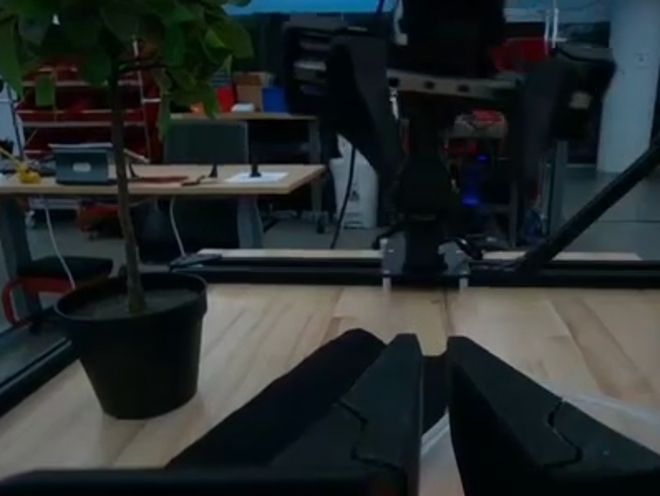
The distance between the lens and the plant pot at pixel 138,349 is 0.436 m.
To bring the tool in line with the plant pot at pixel 138,349, nudge it left.
